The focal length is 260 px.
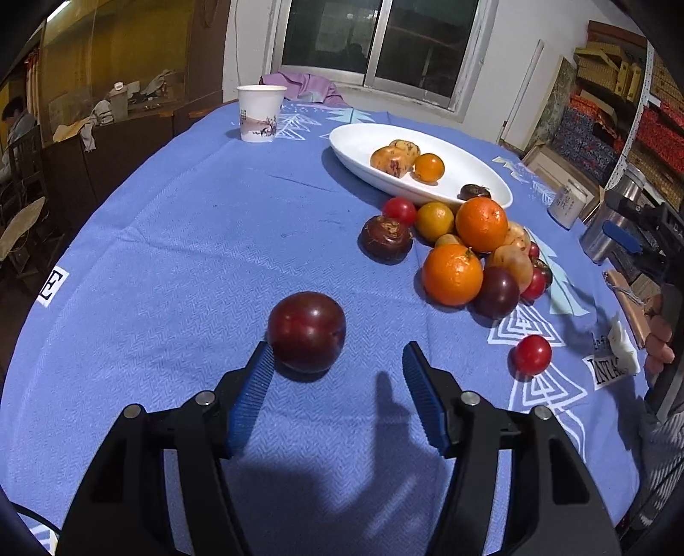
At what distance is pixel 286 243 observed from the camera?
0.20m

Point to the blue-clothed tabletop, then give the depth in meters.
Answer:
(180, 265), 0.161 meters

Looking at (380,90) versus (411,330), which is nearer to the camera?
(411,330)

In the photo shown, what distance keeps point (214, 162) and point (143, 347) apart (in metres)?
0.24

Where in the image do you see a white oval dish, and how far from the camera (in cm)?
(368,146), 35.8 cm

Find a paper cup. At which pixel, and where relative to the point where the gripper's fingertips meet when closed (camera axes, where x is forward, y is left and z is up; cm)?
(261,112), offset (16.6, 10.5, 26.7)

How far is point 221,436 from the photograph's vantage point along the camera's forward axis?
0.06 metres

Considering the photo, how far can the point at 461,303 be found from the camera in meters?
0.17

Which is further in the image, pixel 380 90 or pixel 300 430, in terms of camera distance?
pixel 380 90

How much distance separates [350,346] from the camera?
0.15 metres

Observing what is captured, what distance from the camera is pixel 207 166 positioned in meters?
0.26

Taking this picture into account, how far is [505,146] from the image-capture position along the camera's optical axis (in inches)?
50.21

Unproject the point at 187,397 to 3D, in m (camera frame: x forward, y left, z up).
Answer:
(0.107, 0.075, -0.058)

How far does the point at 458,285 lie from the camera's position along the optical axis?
0.534 feet

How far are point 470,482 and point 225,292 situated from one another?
15.8cm

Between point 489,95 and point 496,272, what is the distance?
1.61m

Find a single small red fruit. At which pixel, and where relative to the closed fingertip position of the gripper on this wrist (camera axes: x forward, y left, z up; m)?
(532, 354), offset (0.007, -0.133, -0.015)

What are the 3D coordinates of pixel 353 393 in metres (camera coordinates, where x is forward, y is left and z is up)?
(0.129, -0.008, -0.059)

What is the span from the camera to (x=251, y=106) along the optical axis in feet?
0.94

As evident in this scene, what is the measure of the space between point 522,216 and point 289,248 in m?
0.37

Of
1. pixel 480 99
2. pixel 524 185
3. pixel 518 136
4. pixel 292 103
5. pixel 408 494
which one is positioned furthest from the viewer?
pixel 518 136
